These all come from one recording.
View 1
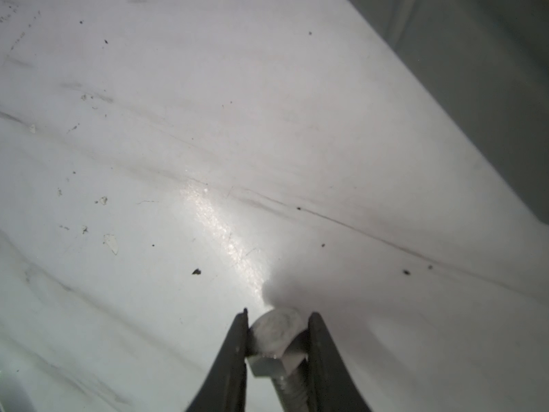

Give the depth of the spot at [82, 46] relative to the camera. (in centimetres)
13.3 cm.
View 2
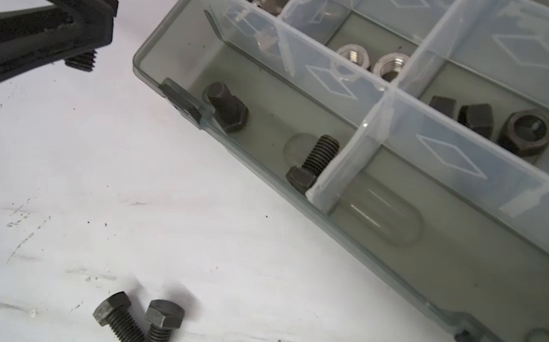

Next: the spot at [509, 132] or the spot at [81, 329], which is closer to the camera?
The spot at [509, 132].
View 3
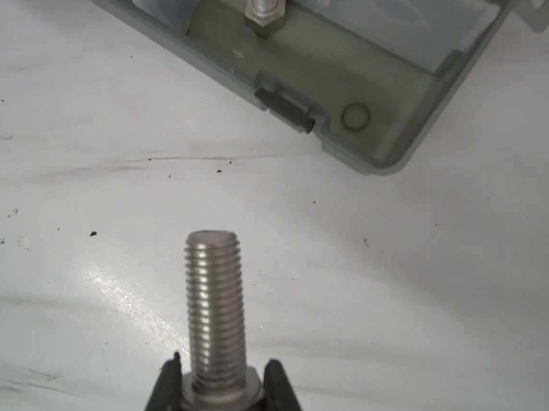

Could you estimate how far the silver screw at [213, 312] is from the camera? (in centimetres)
8.1 cm.
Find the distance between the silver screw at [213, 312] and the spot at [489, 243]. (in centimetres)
15.9 cm.
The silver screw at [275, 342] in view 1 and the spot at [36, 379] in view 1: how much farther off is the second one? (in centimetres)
9.7 cm.
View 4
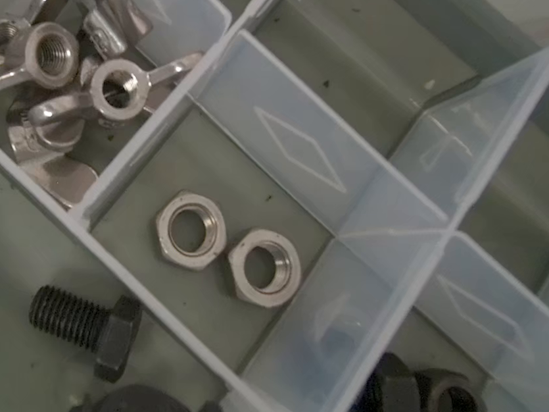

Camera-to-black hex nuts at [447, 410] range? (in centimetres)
18.0 cm.
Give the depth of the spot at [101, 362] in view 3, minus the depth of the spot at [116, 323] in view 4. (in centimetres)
7.8 cm.
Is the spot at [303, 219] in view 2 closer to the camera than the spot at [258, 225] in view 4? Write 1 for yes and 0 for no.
0
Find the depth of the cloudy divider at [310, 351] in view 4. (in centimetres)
13.7 cm.
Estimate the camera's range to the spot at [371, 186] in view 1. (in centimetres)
9.4 cm.
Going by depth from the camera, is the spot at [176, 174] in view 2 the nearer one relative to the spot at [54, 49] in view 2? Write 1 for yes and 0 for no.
0
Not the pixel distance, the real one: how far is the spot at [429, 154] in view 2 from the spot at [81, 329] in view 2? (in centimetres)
24.4 cm.
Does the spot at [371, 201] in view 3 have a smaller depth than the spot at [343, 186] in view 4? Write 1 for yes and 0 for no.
0
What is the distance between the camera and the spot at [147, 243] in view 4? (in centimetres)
15.3 cm.
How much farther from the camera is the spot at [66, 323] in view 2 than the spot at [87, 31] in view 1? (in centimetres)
9.2 cm.
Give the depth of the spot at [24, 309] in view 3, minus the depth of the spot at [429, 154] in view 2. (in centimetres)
3.1 cm.
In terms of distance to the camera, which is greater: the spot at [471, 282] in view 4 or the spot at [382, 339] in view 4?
The spot at [471, 282] in view 4.
